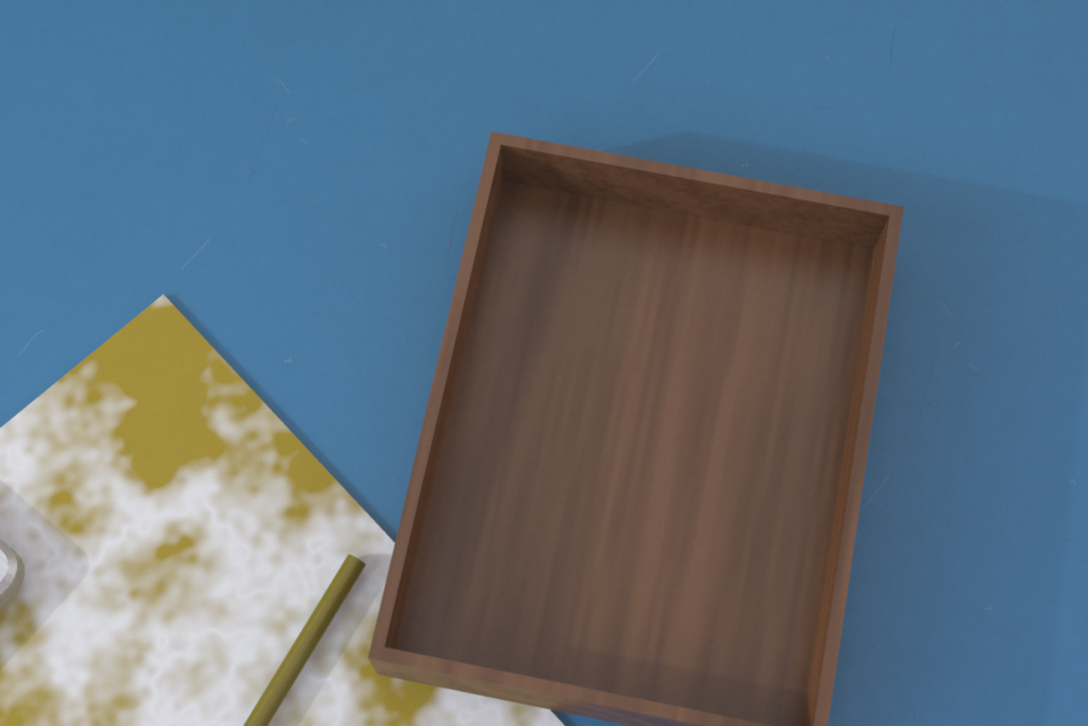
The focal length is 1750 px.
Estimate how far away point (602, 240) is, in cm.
54.1
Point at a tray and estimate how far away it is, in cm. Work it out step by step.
Position in the image: (643, 444)
Edges: (428, 404), (863, 483)
Span in pixels = sqrt((863 - 428)^2 + (483 - 404)^2) = 442 px
True span: about 12.4 cm
Distance = focal length * true span / span in pixels = 1750 * 12.4 / 442 = 49.1 cm
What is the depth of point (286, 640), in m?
0.504
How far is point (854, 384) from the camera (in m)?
0.523
